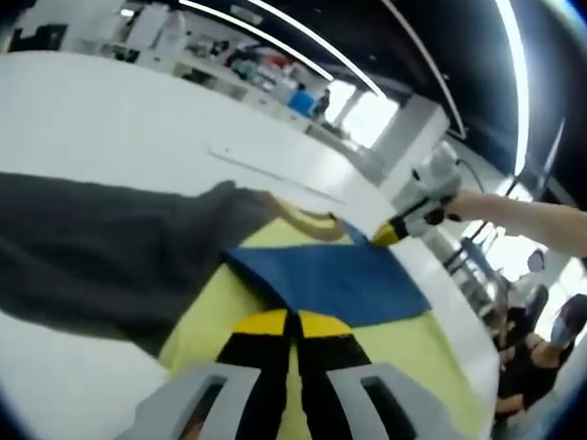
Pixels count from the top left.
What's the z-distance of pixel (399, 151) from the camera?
Close to 148.4 in.
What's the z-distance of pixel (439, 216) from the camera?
Close to 11.3 in.
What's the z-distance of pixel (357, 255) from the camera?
Close to 10.7 in.
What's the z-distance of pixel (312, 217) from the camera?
Close to 11.3 in.
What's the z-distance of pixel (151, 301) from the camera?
Close to 3.7 in.
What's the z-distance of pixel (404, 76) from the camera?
Close to 128.9 in.
